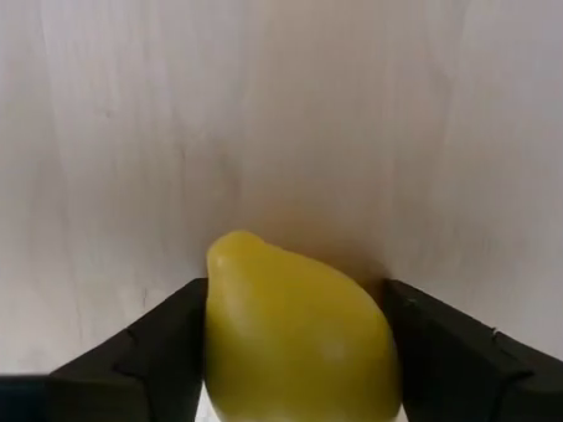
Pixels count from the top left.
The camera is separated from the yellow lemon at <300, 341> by 80 mm.
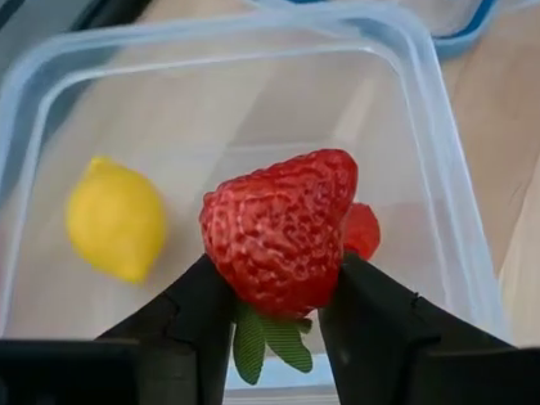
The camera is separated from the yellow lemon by 168 mm.
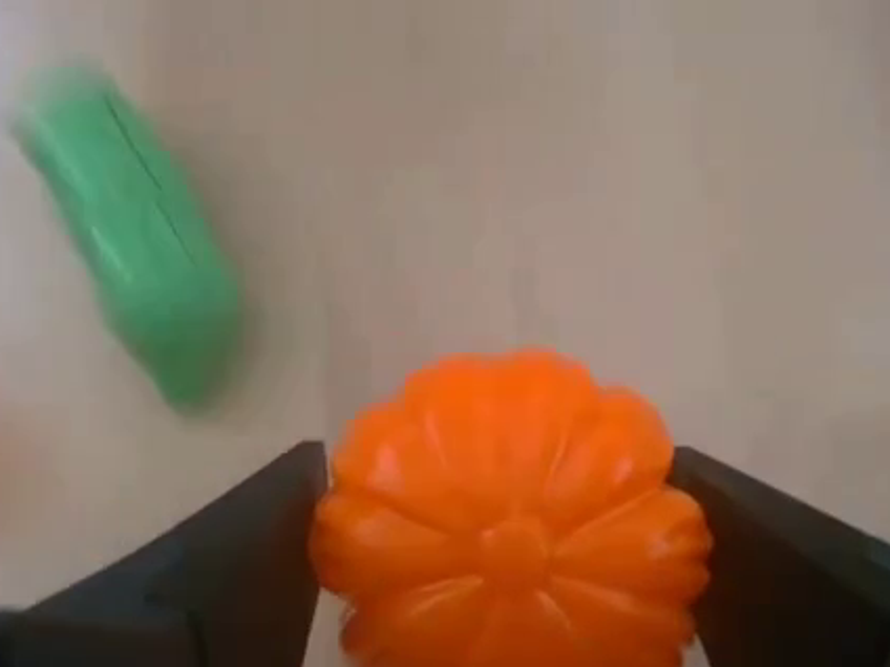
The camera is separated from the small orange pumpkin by 81 mm.
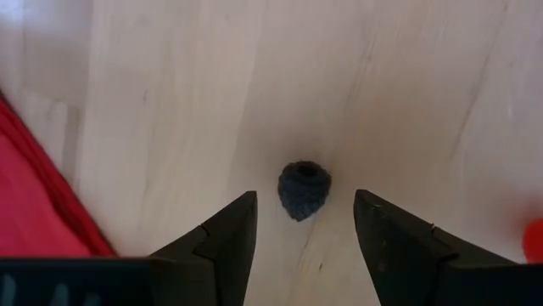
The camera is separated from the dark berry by 115 mm.
